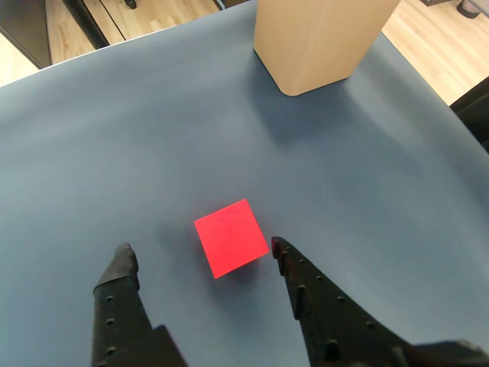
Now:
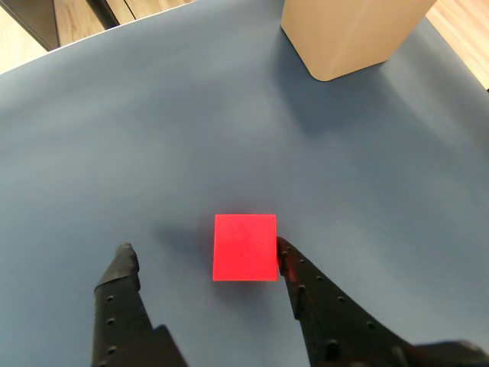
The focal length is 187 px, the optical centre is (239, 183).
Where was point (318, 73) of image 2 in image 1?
[286, 89]
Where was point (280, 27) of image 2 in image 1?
[253, 49]
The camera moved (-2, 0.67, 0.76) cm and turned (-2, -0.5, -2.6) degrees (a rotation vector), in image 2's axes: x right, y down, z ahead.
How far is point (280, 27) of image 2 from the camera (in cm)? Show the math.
Match in image 1: (253, 49)
Lens distortion: small
Without the rotation = (253, 49) rotated by (2, 0.5, 2.6) degrees = (261, 40)
Shift in x = 261 - 280 = -19 px
Pixels from centre = 261 - 239 = 22 px
Depth = (focal length × move right - pixels from centre × move ahead) / shift = (187 × (-2) - 22 × 0.76) / (-19) = (-374 - 16.72) / (-19) = -390.72 / (-19) = 20.6 cm
